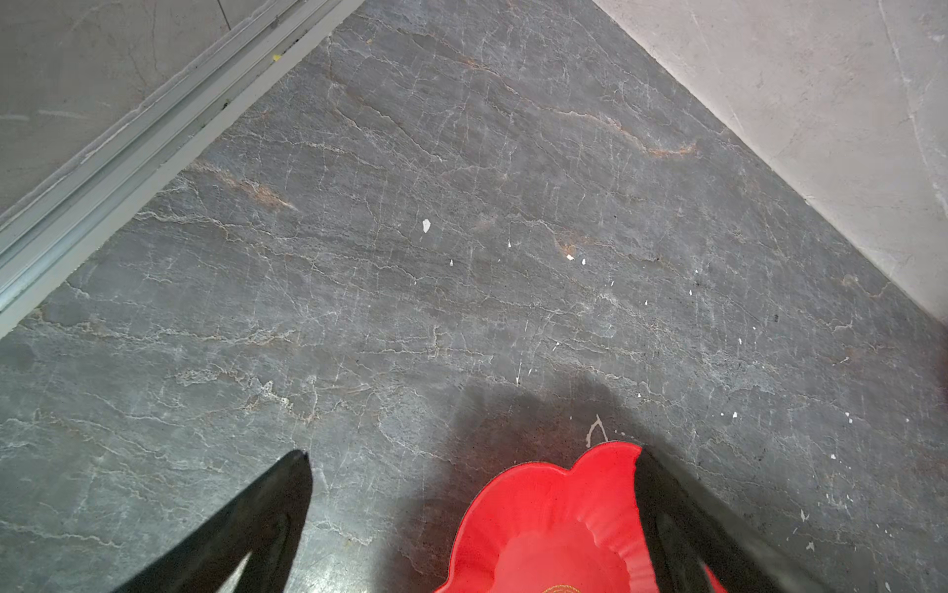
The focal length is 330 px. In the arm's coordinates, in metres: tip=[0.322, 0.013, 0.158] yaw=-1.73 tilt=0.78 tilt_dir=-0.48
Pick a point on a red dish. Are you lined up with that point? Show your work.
Red dish: pixel (551, 528)
Going straight down, the gripper lands at: (408, 419)
Gap right in the picture ≈ 0.102 m
Gap up in the picture ≈ -0.071 m
Picture right, in the arm's axes = (cos(yaw), sin(yaw)) = (cos(-1.73), sin(-1.73)) = (-0.159, -0.987)
Picture up, in the arm's axes = (-sin(yaw), cos(yaw)) = (0.987, -0.159)
Move = gap right × picture right + gap up × picture up = 0.102 × (-0.159, -0.987) + (-0.071) × (0.987, -0.159) = (-0.086, -0.089) m
Goal = tip + move = (0.322, 0.013) + (-0.086, -0.089) = (0.236, -0.076) m
Distance to move = √((-0.086)² + (-0.089)²) = 0.124 m
Lined up (within 0.02 m)? 0.124 ≥ 0.02, so no
